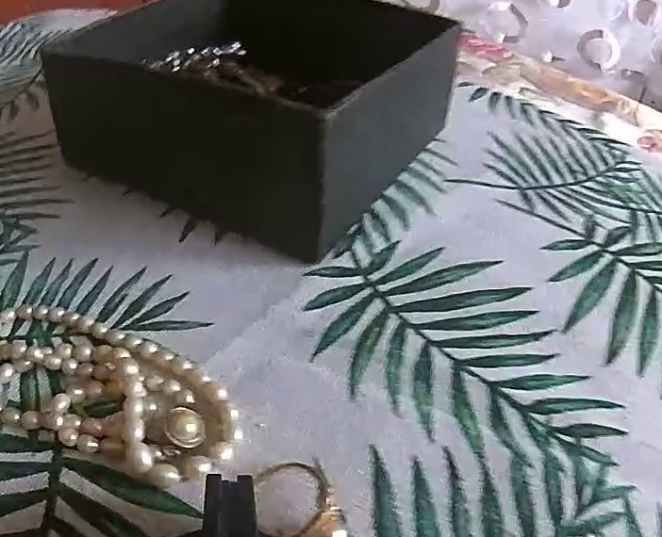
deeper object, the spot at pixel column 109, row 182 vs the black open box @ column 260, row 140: the spot at pixel column 109, row 182
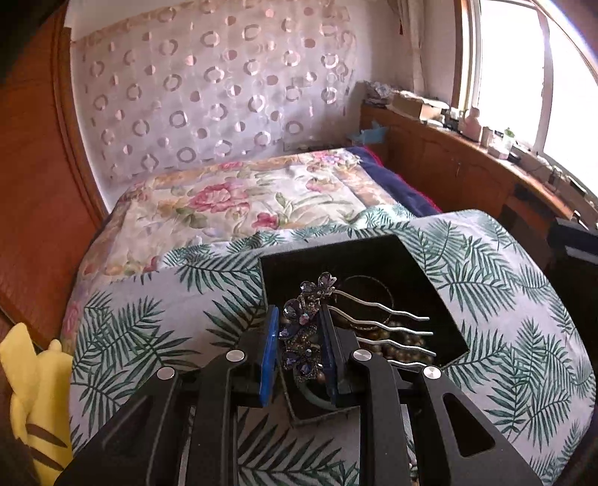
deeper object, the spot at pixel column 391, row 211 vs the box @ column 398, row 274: the spot at pixel column 391, row 211
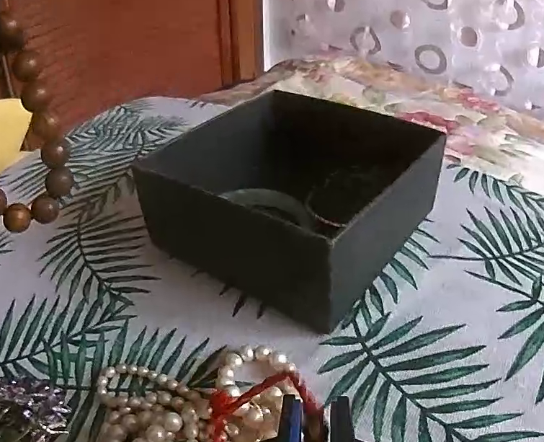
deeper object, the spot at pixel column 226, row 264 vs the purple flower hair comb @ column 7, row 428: the spot at pixel column 226, row 264
